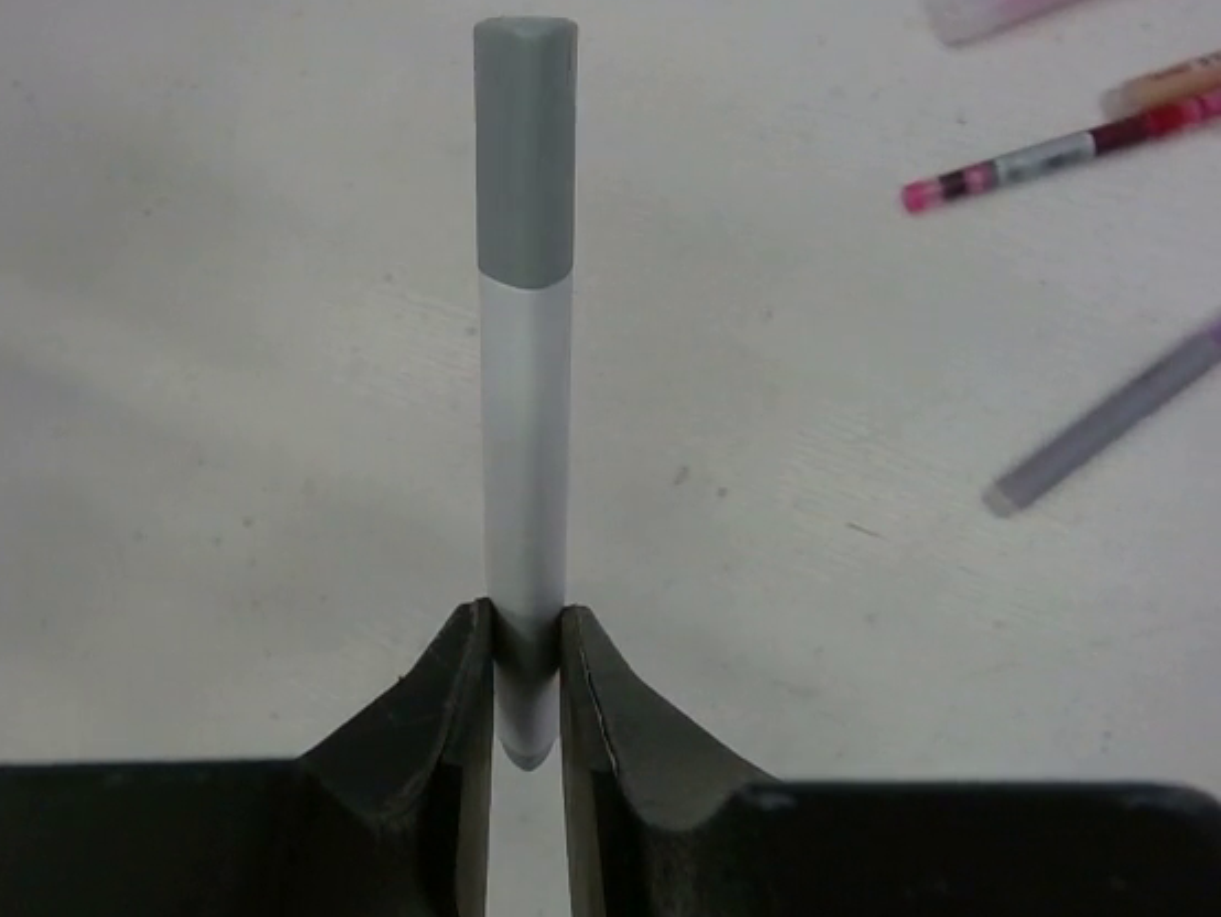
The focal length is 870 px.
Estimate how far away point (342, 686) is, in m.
0.327
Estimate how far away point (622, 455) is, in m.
0.312
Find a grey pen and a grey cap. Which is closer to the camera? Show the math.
Grey pen: at (1056, 452), depth ≈ 27.8 cm
Grey cap: at (523, 51), depth ≈ 9.6 cm
Depths: 9.6 < 27.8
Answer: grey cap
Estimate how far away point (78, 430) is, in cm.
36.6
